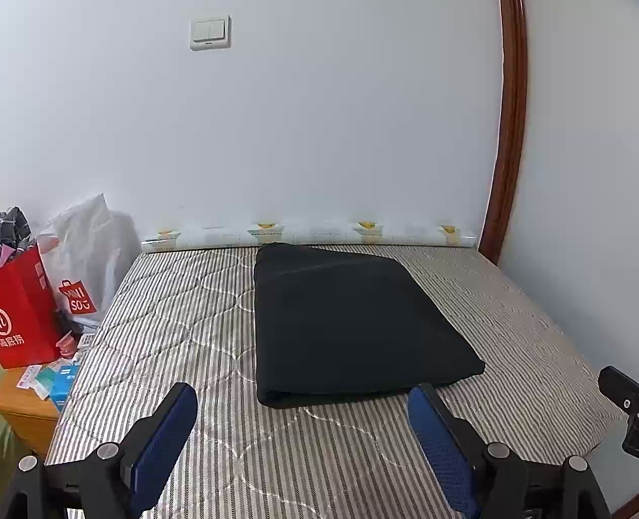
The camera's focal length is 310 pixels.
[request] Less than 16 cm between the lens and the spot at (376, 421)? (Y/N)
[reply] N
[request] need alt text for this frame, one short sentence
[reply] Two robot grippers face a dark folded cloth on a striped quilted surface.
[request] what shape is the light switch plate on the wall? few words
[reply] Roughly square
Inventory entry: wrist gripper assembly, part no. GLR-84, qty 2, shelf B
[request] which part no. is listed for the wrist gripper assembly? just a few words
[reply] GLR-84
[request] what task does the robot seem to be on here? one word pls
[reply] Folding
